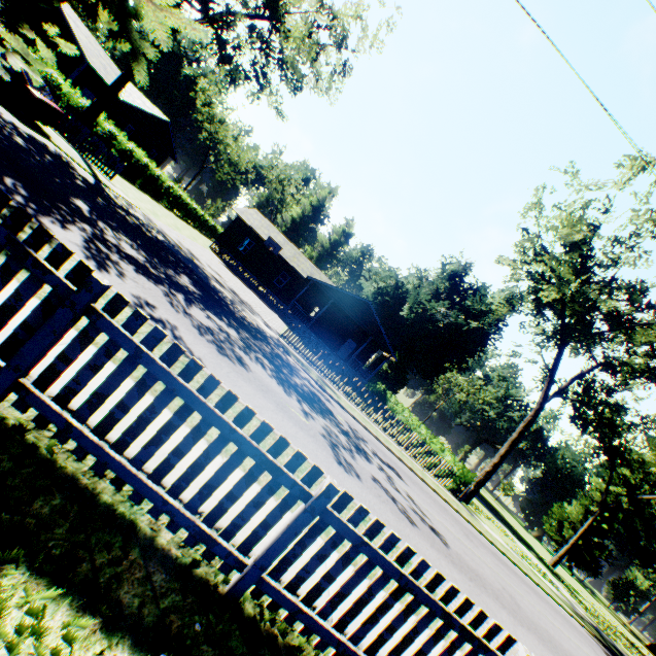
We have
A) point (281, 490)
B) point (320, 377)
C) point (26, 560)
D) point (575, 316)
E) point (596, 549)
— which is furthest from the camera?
point (596, 549)

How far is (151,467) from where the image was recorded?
317 cm

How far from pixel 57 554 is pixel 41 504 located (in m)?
0.43

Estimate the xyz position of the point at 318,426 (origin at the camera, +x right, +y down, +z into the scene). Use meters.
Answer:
(-0.28, 2.84, 9.47)

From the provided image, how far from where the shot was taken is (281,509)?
2.84 metres

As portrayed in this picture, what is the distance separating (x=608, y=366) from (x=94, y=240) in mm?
30877

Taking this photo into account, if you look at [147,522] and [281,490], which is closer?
[147,522]

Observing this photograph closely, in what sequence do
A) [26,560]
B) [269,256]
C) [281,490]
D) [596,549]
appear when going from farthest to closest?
[596,549] > [269,256] > [281,490] > [26,560]

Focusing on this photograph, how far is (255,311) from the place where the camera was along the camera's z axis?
66.6ft

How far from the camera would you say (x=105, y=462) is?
2.65 meters

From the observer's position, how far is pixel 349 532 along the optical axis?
113 inches

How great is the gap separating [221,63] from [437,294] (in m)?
37.5

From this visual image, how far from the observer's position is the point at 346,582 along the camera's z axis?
9.65 feet

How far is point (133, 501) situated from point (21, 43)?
5378mm

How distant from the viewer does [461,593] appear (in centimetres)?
716

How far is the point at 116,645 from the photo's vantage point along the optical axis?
1.95 metres

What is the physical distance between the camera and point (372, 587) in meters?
2.96

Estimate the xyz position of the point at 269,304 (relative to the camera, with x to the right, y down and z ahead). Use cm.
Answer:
(-608, -245, 3389)

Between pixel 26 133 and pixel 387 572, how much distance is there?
16.5 m

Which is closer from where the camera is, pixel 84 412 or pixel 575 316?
pixel 84 412

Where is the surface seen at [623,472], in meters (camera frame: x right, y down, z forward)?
(51.90, 25.32, 58.13)

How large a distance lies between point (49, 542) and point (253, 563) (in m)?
1.46
